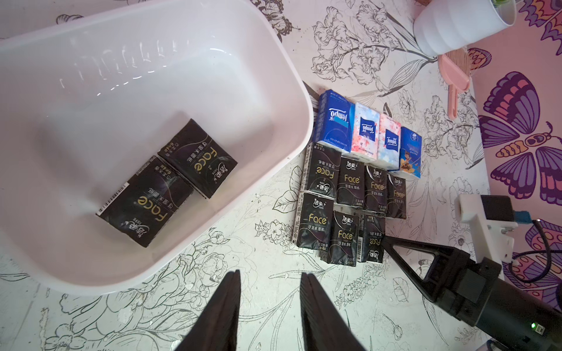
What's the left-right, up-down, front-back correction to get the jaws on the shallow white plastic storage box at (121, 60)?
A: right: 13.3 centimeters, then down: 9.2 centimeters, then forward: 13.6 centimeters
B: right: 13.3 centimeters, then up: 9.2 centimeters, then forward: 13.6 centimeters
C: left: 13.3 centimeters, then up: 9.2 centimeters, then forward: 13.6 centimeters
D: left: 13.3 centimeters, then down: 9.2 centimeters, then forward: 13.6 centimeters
C

